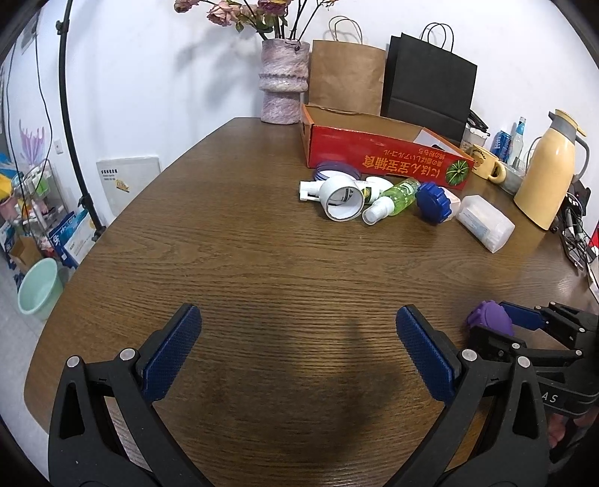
Question: Give me the range from the camera to pixel (247, 337). [centimeters] No need to be exact.
Answer: 14 cm

Question: the camera and pixel (447, 106) more than 30 cm apart? (yes/no)
Answer: yes

Question: Range to pixel (239, 311)? [centimeters] No need to be exact.
Answer: 15 cm

Question: Relative to the camera, is pixel (189, 90) nearer than pixel (304, 336)? (yes/no)
Answer: no

Question: Looking at this photo, what's the depth of pixel (222, 326)? [centimeters] No need to be exact.
Answer: 14 cm

Question: In this image, is pixel (344, 171) over 20 cm away from the camera? (yes/no)
Answer: yes

